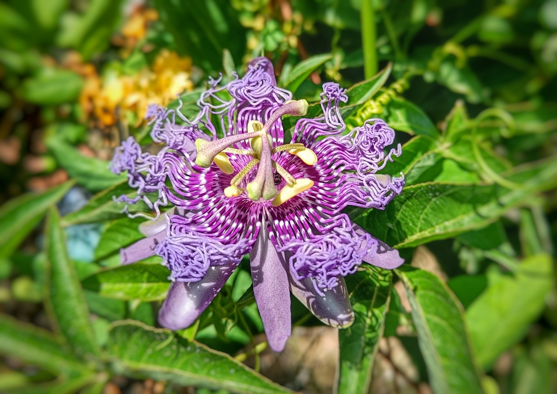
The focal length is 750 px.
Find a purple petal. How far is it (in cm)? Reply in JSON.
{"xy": [271, 290], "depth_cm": 18.0}
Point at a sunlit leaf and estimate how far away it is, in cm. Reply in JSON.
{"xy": [67, 293], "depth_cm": 19.1}
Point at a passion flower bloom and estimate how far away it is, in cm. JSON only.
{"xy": [261, 200], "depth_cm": 19.8}
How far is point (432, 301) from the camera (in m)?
0.182
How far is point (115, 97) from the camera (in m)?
0.274
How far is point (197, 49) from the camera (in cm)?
25.9
